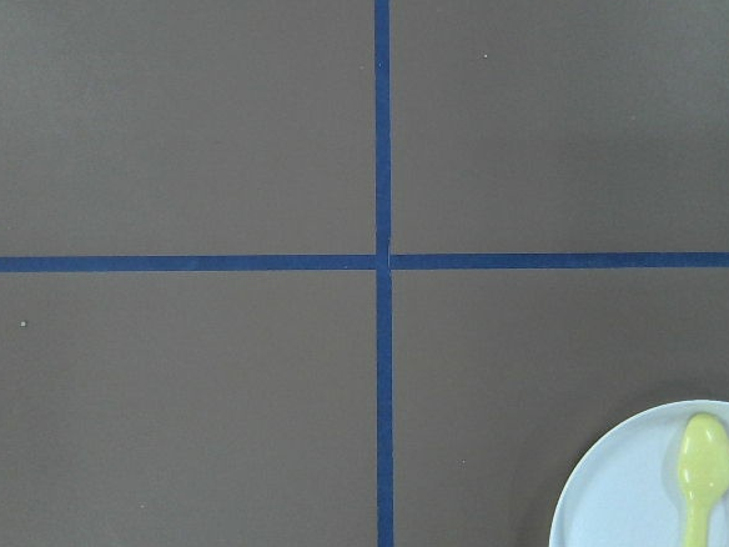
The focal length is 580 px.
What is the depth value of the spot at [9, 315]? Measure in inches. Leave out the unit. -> 15.0
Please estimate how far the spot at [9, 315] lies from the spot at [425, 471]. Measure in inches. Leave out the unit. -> 11.4
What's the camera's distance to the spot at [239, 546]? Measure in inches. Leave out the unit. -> 14.4
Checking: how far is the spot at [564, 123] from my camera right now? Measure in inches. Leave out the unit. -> 15.1
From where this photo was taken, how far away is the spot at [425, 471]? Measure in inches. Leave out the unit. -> 14.4
